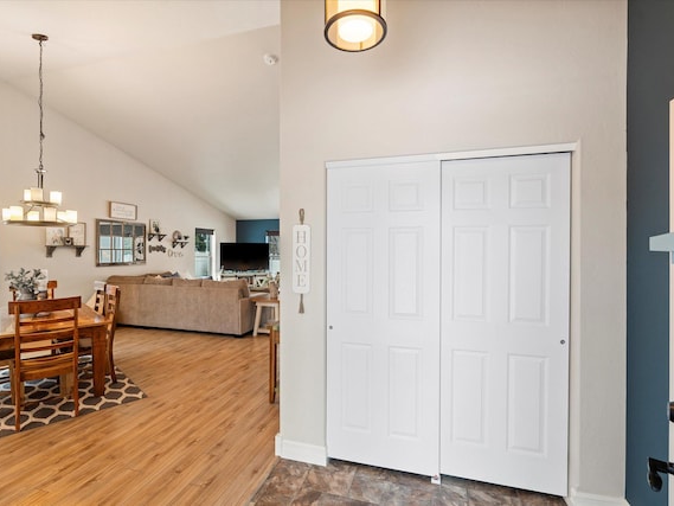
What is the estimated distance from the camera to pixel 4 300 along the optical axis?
16.1ft

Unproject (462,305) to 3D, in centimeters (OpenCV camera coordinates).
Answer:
(75, 31, 210)

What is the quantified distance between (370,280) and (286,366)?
2.75ft

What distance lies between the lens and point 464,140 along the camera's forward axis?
2043 mm

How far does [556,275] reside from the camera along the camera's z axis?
6.40 feet

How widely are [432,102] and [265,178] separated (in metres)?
5.79

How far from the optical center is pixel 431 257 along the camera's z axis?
6.93 feet

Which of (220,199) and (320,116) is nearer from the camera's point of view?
(320,116)

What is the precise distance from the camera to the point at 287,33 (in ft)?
7.65

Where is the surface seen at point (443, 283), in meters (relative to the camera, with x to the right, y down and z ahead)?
(0.65, 0.19, 2.12)

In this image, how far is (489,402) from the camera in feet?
6.74

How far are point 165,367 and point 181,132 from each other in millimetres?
3923

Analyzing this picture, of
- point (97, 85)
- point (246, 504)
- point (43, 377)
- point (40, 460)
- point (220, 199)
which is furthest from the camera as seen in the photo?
point (220, 199)

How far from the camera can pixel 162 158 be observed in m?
6.95

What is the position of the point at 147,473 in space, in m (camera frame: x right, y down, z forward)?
(-1.18, 1.37, 2.16)

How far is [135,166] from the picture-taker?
23.2 ft

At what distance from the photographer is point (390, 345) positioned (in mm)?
2202

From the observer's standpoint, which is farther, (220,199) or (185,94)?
(220,199)

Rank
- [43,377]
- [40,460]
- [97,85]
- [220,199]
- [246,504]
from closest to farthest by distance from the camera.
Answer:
[246,504] < [40,460] < [43,377] < [97,85] < [220,199]

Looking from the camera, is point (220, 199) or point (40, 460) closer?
point (40, 460)

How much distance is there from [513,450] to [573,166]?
5.39 feet

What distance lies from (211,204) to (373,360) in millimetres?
8245

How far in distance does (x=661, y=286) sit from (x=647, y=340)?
295 mm
